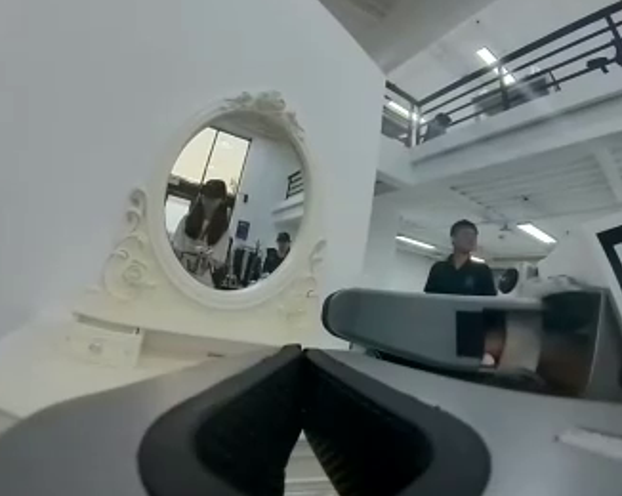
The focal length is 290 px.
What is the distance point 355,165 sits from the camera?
1120mm

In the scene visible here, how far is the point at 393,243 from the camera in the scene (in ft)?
14.82

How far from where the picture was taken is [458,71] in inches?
160.41

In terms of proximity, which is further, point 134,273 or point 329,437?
point 134,273

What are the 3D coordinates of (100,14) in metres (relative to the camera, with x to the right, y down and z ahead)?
(-0.713, -0.768, 0.637)

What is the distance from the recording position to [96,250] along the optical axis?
69.1 cm

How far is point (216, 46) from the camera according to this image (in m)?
0.84

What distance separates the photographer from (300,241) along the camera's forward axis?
3.142 ft

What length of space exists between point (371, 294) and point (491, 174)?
11.987ft

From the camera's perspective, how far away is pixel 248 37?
897mm

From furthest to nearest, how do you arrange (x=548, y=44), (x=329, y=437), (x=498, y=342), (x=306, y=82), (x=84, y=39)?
(x=548, y=44), (x=306, y=82), (x=84, y=39), (x=498, y=342), (x=329, y=437)

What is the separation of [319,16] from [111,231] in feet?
4.04

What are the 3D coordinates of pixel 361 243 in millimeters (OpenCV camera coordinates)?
(196, -17, 1107)

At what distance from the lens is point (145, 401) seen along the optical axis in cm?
7.0

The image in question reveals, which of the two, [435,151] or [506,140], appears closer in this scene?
[506,140]

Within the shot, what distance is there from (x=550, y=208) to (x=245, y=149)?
4.72 m

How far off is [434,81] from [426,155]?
1.77 metres

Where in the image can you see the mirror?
(237,205)
